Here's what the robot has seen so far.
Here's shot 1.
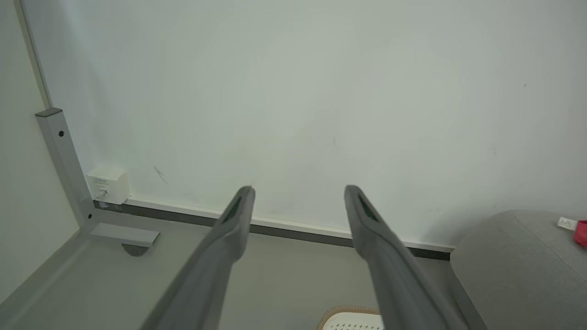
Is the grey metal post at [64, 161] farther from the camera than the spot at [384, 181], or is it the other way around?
the spot at [384, 181]

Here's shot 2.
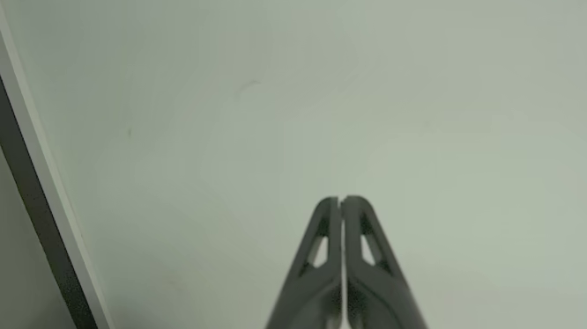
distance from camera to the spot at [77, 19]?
roughly 56.7 cm

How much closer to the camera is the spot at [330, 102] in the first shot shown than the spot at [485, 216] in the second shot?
9.5 cm

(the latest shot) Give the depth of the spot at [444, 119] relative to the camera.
roughly 57.0 cm

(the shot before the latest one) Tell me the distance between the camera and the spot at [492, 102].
roughly 52.5 cm

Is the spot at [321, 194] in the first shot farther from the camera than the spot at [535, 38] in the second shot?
yes

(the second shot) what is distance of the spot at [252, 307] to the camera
roughly 78.0 cm

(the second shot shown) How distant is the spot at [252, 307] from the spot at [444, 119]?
roughly 47.5 cm

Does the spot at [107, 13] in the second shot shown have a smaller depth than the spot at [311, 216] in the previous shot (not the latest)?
yes

